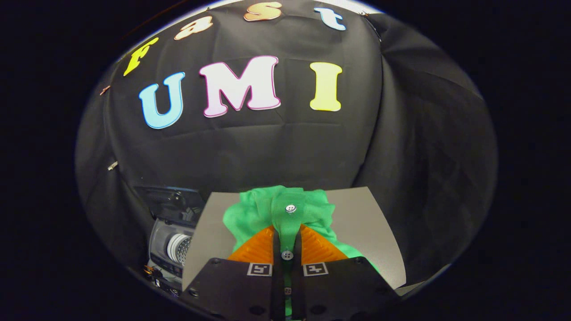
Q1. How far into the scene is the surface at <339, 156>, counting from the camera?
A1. The depth is 0.82 m.

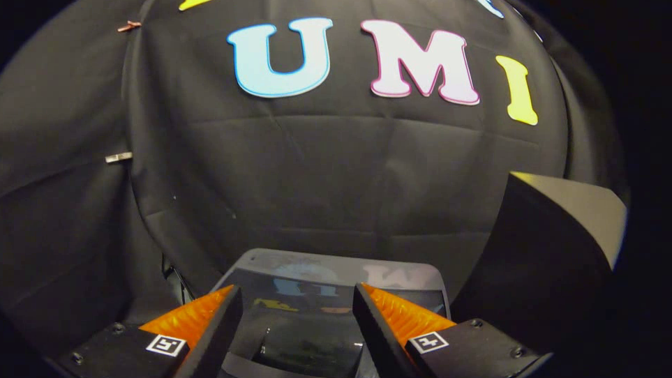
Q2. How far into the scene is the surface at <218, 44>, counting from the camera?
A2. The depth is 0.39 m.

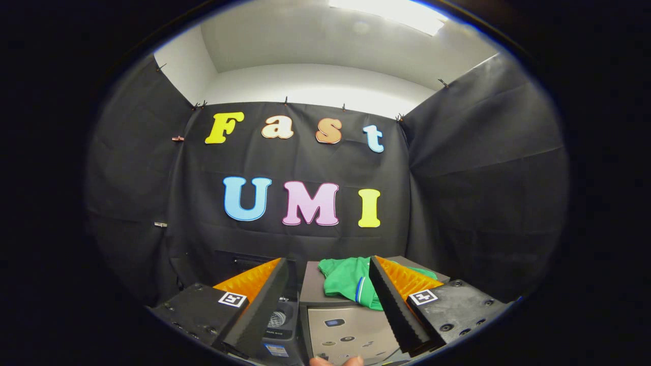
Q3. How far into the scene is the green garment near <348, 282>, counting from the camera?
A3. The depth is 0.35 m.

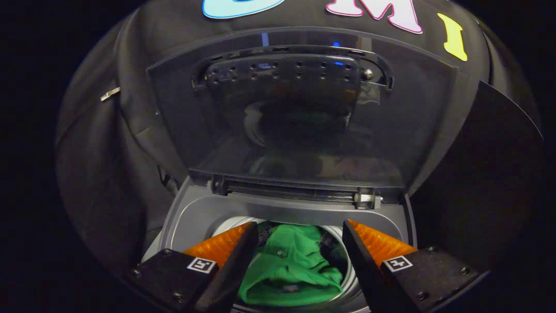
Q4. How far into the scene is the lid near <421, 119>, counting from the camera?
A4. The depth is 0.12 m.

